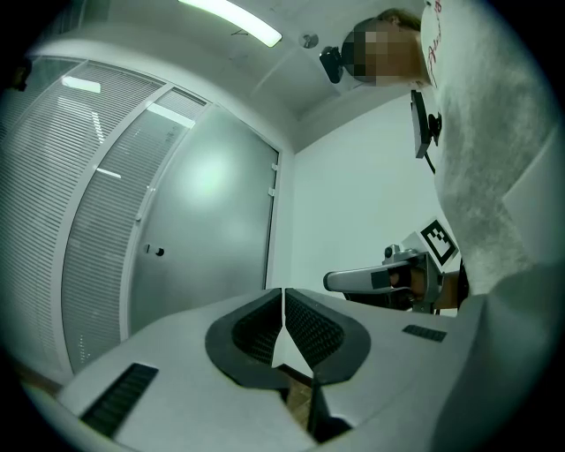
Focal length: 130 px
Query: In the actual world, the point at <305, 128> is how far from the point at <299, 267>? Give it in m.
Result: about 2.222 meters
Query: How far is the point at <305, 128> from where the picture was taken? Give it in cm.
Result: about 198.0 centimeters
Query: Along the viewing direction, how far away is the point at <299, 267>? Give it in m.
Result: about 1.107 meters
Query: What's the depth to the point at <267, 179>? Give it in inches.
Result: about 47.8 inches
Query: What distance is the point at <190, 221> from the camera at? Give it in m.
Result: about 0.708 meters
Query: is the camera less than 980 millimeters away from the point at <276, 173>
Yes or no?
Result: no
